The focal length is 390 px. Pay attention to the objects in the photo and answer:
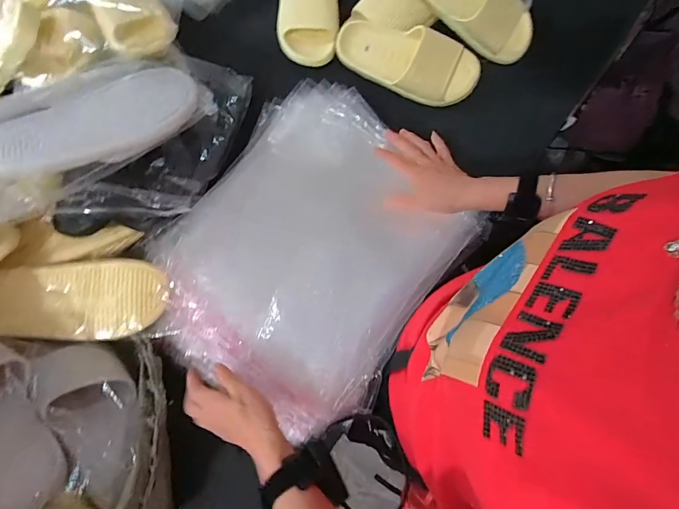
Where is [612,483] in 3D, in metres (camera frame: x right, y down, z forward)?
(0.109, 0.092, 0.157)

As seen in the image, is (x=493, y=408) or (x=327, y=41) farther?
(x=327, y=41)

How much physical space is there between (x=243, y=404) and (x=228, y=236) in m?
0.25

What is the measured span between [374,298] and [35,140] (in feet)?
1.57

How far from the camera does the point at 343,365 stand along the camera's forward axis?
519mm

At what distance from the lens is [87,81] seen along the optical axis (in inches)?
20.88

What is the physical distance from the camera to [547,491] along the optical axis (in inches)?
6.99

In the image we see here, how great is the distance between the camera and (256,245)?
1.904ft

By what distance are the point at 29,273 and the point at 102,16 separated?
40.1cm

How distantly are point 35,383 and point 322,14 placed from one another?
2.300 feet

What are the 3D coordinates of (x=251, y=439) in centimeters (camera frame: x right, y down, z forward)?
(-9.3, 19.4, 41.1)

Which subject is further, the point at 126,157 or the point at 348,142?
the point at 348,142

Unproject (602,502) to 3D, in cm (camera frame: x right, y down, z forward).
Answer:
(10.5, 9.9, 15.7)

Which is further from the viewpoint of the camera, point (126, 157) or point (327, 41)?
point (327, 41)

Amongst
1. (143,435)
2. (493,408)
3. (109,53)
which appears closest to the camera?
(493,408)

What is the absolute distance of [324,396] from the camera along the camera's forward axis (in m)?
0.51

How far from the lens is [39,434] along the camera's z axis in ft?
1.47

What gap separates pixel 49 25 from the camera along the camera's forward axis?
1.879 ft

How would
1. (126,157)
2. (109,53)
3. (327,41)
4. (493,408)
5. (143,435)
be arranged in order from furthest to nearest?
(327,41) → (109,53) → (126,157) → (143,435) → (493,408)

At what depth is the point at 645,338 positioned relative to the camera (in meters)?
0.18

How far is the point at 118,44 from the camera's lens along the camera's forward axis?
1.947 feet

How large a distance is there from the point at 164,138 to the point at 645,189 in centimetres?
51.8

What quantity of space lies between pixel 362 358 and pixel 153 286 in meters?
0.31
